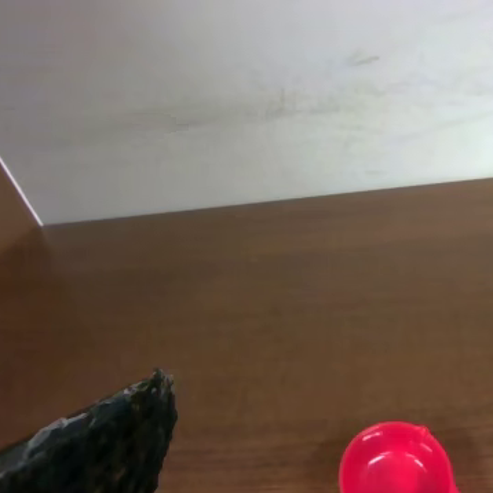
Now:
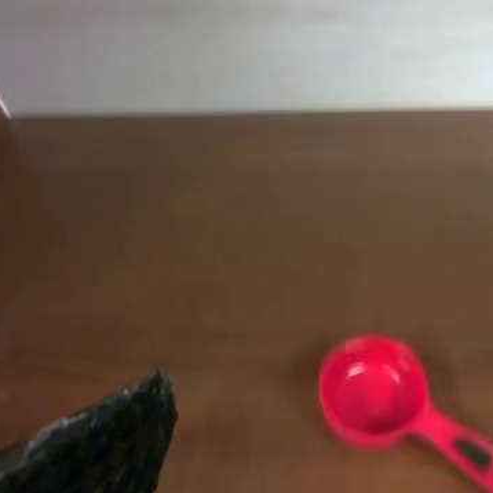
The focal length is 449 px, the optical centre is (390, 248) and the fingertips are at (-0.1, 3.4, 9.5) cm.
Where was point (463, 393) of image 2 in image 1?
[489, 473]
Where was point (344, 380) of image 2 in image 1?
[366, 470]
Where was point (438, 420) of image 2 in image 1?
out of view
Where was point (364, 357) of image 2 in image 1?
[385, 444]
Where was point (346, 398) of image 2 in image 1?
[368, 488]
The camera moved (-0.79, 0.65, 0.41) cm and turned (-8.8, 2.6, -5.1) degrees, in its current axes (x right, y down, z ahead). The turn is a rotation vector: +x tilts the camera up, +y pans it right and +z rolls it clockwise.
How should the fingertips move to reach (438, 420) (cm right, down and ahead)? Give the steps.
Same point in image 1: out of view, so can't triangulate
Depth ≈ 23.1 cm
Right of the camera = (x − centre x) × depth / focal length = (438 − 390) × 23.1 / 449 = 2.5 cm
Down from the camera = (y − centre y) × depth / focal length = (420 − 248) × 23.1 / 449 = 8.8 cm
From the fingertips = (right, down, depth) − fingertips = (2.5, 8.8, 23.1) − (-0.1, 3.4, 9.5) = (2.6, 5.4, 13.6) cm
Would the fingertips close on that exact spot? no
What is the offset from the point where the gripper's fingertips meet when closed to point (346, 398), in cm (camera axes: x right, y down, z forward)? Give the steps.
Same point in image 1: (368, 488)
Lens distortion: small
Corrected for the turn = (368, 488) rotated by (8.8, -2.6, 5.1) degrees = (333, 403)
Parallax in x = 333 − 346 = -13 px
Pixels from centre = 333 − 390 = -57 px
Depth = (focal length × move right − pixels from centre × move ahead) / parallax = (449 × (-0.79) − (-57) × 0.41) / (-13) = (-354.71 − (-23.37)) / (-13) = -331.34 / (-13) = 25.5 cm
Right of the camera = (x − centre x) × depth / focal length = (346 − 390) × 25.5 / 449 = -2.5 cm
Down from the camera = (y − centre y) × depth / focal length = (398 − 248) × 25.5 / 449 = 8.5 cm
From the fingertips = (right, down, depth) − fingertips = (-2.5, 8.5, 25.5) − (-0.1, 3.4, 9.5) = (-2.4, 5.1, 16.0) cm
Would the fingertips close on that exact spot? no
